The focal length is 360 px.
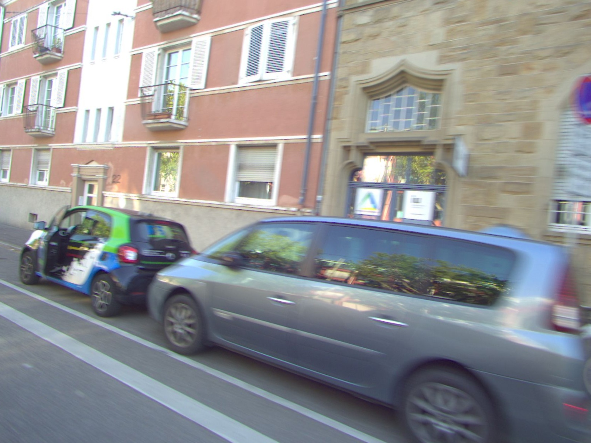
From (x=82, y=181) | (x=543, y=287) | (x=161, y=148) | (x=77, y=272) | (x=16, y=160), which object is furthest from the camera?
(x=16, y=160)

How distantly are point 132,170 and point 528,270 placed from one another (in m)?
12.2

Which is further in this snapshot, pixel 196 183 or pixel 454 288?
pixel 196 183

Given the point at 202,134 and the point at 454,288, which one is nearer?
the point at 454,288

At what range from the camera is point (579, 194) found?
432cm

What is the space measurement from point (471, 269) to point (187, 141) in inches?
382

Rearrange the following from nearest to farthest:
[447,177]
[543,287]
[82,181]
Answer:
[543,287]
[447,177]
[82,181]

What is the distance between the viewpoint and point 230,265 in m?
3.74

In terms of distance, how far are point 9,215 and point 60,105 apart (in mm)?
5870

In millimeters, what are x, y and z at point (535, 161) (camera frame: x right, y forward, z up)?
(4161, 6373, 996)

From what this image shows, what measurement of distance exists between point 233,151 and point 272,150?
1184 mm

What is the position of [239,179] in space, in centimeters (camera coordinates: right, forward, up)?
(-154, 1003, 110)

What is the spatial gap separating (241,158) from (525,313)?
8.44 m

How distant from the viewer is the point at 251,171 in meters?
9.79

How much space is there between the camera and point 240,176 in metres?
10.0

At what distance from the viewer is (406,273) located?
2830 mm

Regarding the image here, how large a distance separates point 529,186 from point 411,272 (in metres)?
4.88

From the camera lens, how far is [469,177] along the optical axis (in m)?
6.90

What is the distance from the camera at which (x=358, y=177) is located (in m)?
9.42

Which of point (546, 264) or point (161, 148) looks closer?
point (546, 264)

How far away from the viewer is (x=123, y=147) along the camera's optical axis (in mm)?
12578

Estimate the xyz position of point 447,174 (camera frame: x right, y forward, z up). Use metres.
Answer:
(3.05, 7.34, 0.91)

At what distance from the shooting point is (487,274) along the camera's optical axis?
8.76 ft
